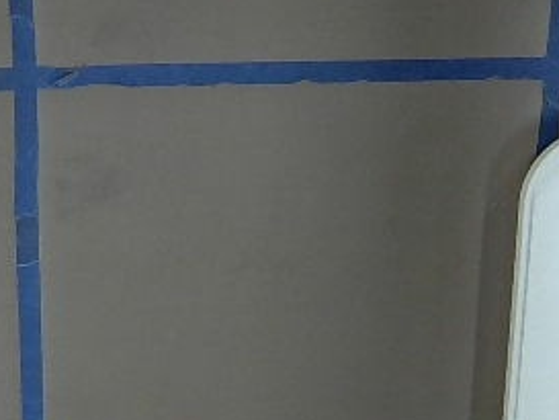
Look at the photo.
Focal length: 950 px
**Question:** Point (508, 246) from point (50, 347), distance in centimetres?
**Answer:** The distance is about 22.0 centimeters.

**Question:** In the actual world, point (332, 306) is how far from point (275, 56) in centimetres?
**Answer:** ~12.4 centimeters

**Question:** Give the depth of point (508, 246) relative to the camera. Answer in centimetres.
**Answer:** 47.4 centimeters from the camera.

